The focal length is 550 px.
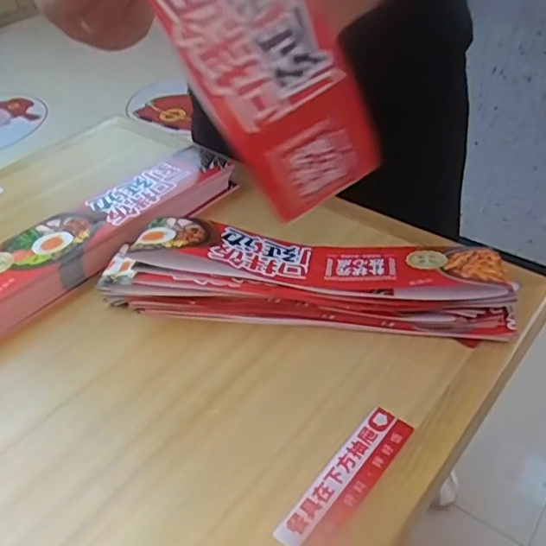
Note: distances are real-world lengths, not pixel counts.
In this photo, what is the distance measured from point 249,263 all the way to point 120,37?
0.702 ft

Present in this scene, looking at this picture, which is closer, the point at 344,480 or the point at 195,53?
the point at 195,53

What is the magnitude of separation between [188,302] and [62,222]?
0.620ft

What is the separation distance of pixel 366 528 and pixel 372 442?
0.068 metres

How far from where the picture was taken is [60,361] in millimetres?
499

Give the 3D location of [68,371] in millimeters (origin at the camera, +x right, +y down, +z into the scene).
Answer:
(-181, 87, 490)

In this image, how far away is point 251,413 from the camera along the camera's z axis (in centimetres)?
45.0

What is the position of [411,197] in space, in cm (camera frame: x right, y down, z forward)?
(21.3, -11.6, 84.7)

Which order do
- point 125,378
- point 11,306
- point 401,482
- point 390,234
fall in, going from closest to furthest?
point 401,482
point 125,378
point 11,306
point 390,234

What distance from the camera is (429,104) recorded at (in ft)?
2.221

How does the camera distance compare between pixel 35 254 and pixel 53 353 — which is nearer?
pixel 53 353

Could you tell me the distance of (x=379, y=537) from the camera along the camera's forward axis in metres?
0.357

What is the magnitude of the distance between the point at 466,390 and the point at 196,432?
21.8cm

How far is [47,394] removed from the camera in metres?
0.471

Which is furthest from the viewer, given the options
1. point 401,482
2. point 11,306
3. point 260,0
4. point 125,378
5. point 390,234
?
point 390,234

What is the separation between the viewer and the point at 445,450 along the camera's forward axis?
40.1 centimetres

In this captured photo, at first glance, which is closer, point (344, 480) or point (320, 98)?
point (320, 98)

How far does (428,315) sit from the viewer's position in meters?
0.486

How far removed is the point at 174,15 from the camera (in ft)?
1.001

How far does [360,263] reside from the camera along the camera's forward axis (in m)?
0.525

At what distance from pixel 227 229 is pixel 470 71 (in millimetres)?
1101

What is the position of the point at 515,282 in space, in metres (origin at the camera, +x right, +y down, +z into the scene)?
(0.232, 0.010, 0.530)

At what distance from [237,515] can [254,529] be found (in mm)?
16
